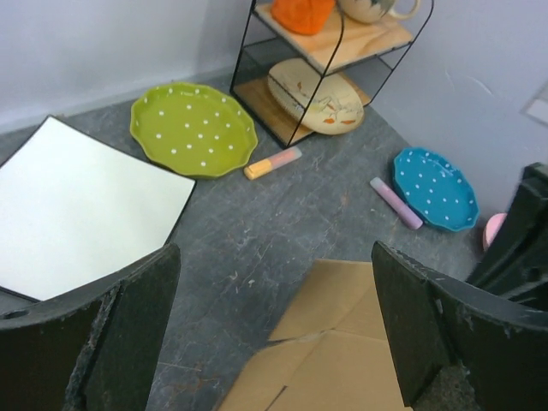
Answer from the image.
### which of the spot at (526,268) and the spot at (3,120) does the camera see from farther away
spot at (3,120)

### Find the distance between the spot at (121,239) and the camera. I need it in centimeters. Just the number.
40.0

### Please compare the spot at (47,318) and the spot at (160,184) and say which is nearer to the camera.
spot at (47,318)

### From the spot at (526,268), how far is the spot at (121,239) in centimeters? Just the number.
39.2

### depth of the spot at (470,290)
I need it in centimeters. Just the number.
9.2

